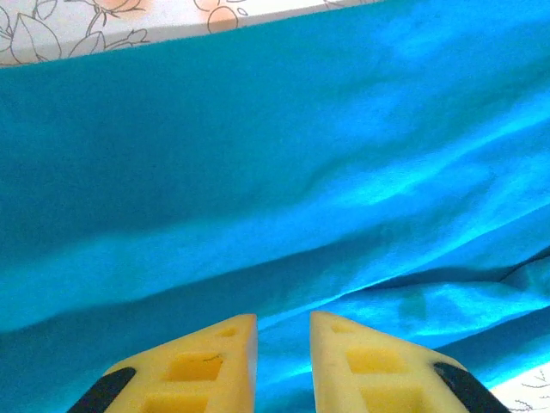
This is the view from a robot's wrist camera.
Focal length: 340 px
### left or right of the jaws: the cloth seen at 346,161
right

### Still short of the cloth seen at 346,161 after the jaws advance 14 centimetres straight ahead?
no

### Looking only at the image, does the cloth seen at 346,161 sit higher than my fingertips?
yes

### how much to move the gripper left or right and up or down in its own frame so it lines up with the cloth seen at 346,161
right 2.8 centimetres / up 2.6 centimetres

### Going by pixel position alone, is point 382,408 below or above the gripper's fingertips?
below

